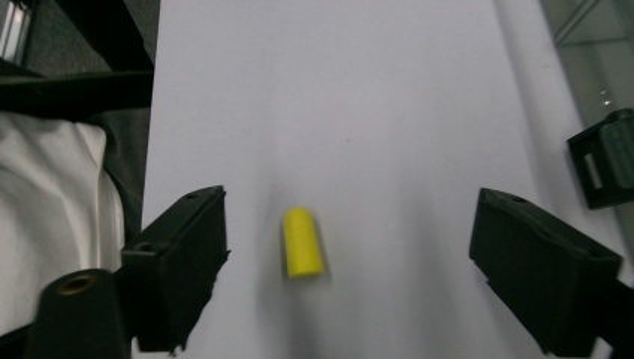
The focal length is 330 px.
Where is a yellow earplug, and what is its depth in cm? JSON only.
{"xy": [302, 243], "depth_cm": 11.4}
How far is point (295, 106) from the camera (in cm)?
14.1
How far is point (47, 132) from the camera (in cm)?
26.1
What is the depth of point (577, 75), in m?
0.126
